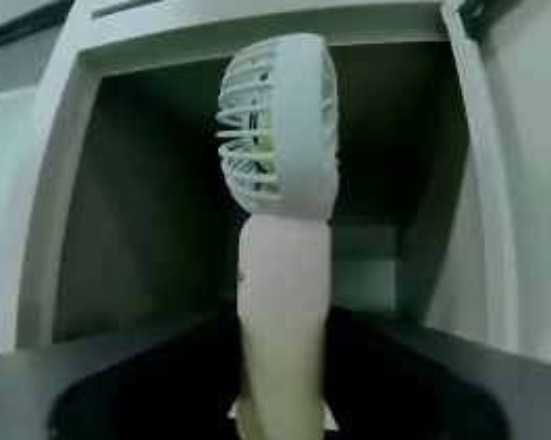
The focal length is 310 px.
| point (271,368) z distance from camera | 10.0 centimetres. |
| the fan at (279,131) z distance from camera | 8.2 centimetres. |
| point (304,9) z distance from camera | 14.2 centimetres. |
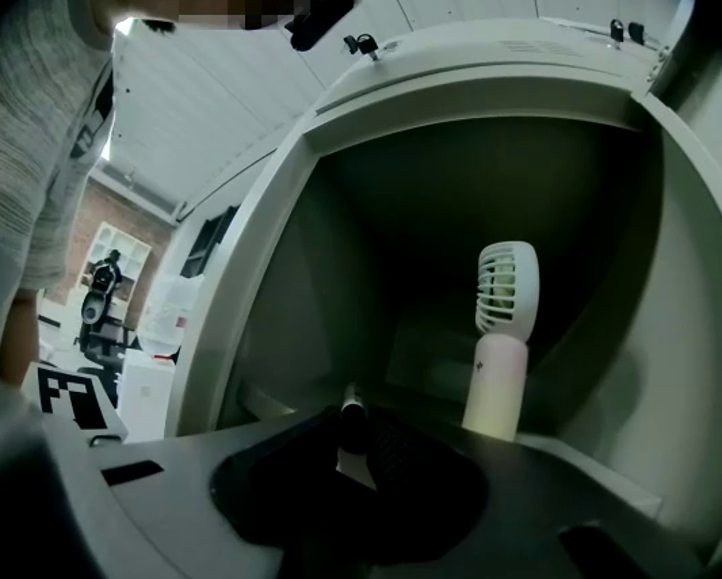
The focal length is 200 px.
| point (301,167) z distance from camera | 15.8 centimetres. |
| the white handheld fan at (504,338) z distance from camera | 9.4 centimetres. |
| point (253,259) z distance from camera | 13.0 centimetres. |
